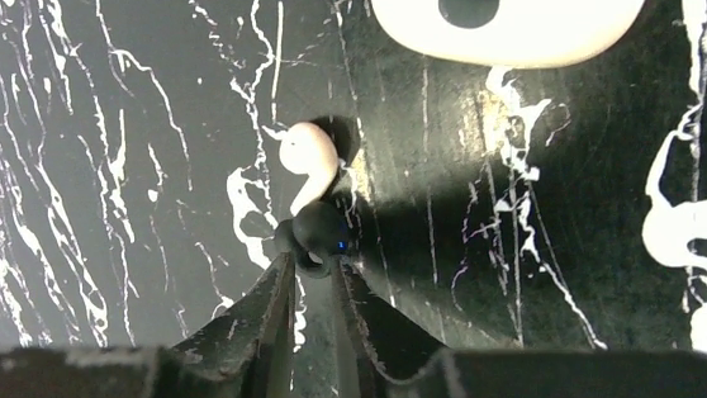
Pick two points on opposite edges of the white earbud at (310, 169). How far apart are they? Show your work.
True size ≈ 2.3 cm
Opposite edges: (301, 123), (317, 198)
Size in pixels = √((317 - 301)² + (198 - 123)²) = 77 px
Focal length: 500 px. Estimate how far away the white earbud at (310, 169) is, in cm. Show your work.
Depth = focal length × true size / size in pixels = 500 × 2.3 / 77 = 14.9 cm
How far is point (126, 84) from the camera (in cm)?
20.6
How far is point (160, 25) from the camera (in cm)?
18.2
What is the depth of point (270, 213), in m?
0.175
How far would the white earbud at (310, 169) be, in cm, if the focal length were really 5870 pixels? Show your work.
Depth = focal length × true size / size in pixels = 5870 × 2.3 / 77 = 175.3 cm
